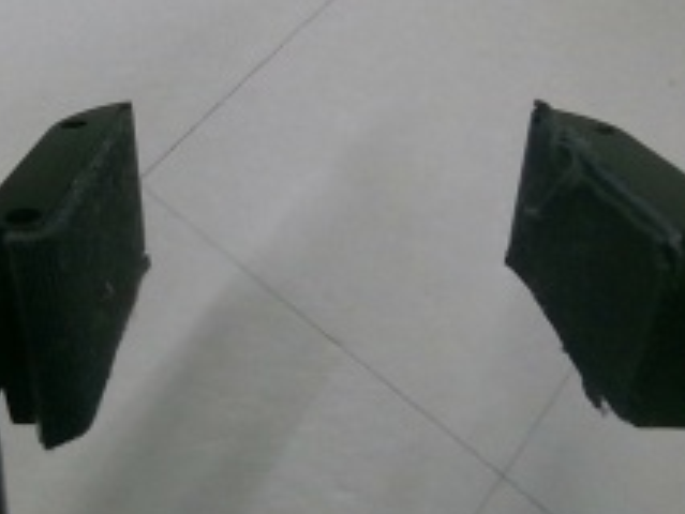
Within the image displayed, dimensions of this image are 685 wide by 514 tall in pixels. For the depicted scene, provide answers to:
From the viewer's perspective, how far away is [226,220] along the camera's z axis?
14.3cm

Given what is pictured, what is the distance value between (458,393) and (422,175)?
47 mm

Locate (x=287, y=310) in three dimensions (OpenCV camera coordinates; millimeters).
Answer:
(-11, 10, 137)

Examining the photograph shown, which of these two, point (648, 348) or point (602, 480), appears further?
point (602, 480)

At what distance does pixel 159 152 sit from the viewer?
0.486 ft

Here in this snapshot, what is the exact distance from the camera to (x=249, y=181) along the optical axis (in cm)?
14.7

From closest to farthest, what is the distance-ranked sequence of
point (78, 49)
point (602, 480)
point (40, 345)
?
point (40, 345), point (602, 480), point (78, 49)

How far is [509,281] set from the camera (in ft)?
0.471

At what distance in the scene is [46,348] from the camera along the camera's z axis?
7.6cm

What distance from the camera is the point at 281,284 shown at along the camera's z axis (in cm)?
13.9

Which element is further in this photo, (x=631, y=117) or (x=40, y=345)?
(x=631, y=117)

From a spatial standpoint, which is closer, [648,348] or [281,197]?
[648,348]

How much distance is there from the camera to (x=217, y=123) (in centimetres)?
15.2

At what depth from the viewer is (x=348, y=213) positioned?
0.146m

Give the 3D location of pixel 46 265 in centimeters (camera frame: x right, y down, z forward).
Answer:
(-3.1, 0.1, 7.2)

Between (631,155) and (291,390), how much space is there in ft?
0.237

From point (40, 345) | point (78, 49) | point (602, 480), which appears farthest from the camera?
point (78, 49)

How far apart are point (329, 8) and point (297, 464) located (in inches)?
4.17

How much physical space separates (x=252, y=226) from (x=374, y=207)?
0.026 m

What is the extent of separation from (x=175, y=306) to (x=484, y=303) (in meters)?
0.061

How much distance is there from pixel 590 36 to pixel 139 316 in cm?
12.3

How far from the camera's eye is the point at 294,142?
152 mm

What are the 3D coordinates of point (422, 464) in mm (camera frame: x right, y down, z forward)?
(14, 37, 128)
